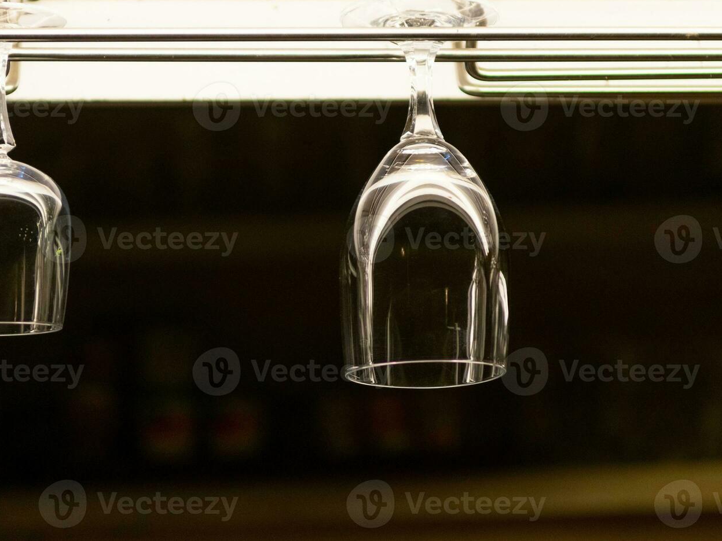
the clear glassware at column 422, row 235 distance from the glass foot at column 420, row 10 ... 4 in
the clear glassware at column 422, row 235 observed depth ... 25 in
distance from camera to pixel column 416, row 186 ... 25 in
the glass foot at column 420, row 10 depth from viewpoint ... 25 in
pixel column 13, row 185 depth (from camera) ... 26 in
